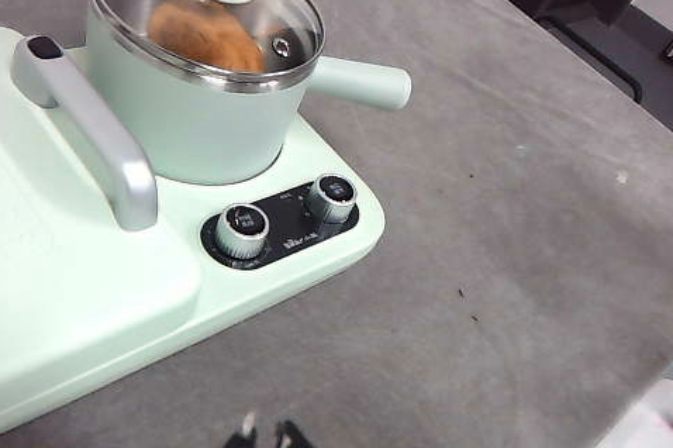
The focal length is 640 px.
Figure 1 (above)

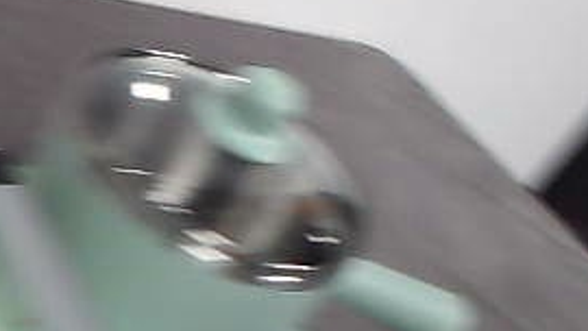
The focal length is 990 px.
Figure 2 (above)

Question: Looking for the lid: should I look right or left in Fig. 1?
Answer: left

